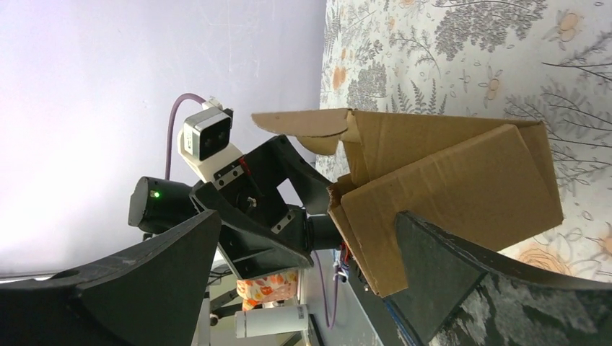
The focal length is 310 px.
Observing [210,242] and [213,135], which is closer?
[210,242]

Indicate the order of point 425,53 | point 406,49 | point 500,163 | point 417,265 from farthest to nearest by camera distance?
1. point 406,49
2. point 425,53
3. point 500,163
4. point 417,265

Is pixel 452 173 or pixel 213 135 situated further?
pixel 213 135

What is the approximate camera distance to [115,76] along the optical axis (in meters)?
0.686

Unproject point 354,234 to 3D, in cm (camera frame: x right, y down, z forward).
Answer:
(2.3, 2.9, 15.6)

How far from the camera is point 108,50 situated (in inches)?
26.31

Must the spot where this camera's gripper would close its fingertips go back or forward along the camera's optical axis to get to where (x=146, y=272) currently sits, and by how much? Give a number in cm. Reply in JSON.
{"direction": "back", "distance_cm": 6.7}

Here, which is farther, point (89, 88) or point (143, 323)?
point (89, 88)

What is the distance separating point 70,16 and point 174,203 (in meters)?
0.576

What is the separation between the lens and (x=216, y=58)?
0.717 metres

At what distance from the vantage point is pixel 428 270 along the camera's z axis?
0.356 ft

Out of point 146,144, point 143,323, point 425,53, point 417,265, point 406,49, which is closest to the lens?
point 143,323

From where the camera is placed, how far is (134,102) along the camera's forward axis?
0.713 metres

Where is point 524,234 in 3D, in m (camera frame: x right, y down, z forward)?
(0.105, 0.028, 0.151)

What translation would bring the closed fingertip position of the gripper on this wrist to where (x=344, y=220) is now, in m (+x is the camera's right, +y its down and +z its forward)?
(0.019, 0.004, 0.007)

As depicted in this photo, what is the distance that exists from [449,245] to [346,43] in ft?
1.784

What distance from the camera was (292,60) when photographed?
2.467 ft

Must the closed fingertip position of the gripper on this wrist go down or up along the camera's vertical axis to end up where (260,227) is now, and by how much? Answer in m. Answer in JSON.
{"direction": "down", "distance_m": 0.027}

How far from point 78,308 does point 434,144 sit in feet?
0.503

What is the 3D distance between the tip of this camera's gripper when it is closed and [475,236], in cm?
8.4

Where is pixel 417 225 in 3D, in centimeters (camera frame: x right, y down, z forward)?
(4.2, 1.9, 12.0)

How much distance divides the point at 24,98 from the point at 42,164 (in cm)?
15.0

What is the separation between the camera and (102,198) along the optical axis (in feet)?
2.522

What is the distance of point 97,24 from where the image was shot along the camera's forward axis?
2.128 ft

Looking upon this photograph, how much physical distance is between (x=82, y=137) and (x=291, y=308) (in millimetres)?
698

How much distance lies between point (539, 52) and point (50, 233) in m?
1.006

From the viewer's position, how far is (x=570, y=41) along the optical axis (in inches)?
7.41
